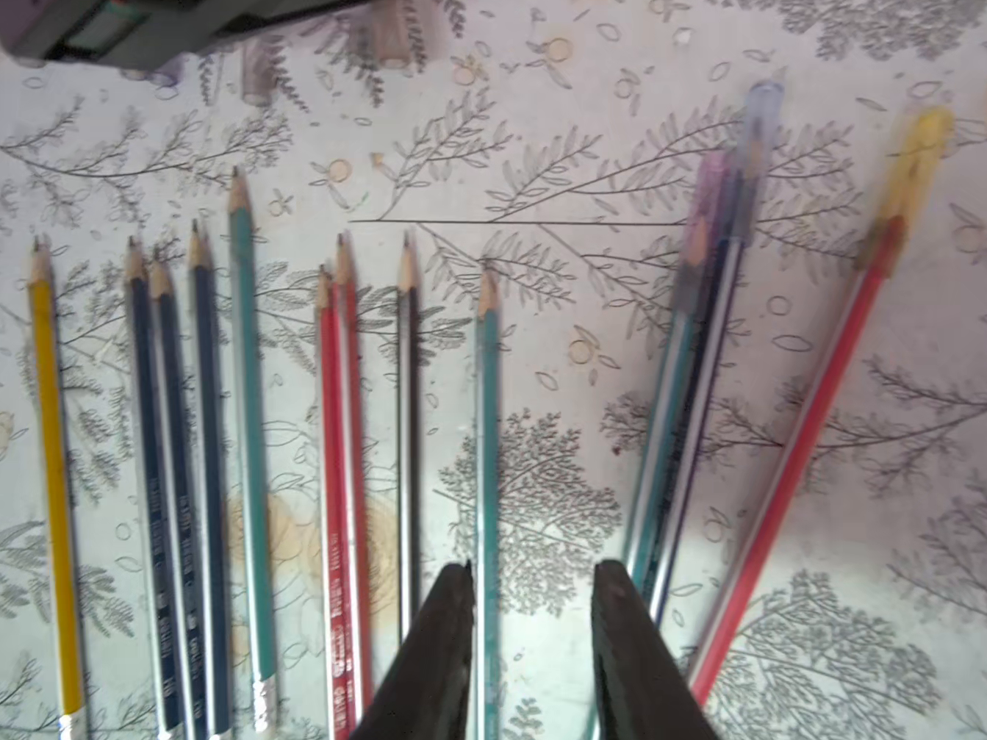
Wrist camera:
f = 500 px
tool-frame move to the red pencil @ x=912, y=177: 0.112 m to the right / 0.057 m up / 0.086 m forward
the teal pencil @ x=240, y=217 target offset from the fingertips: 0.107 m to the left / 0.037 m up / 0.114 m forward
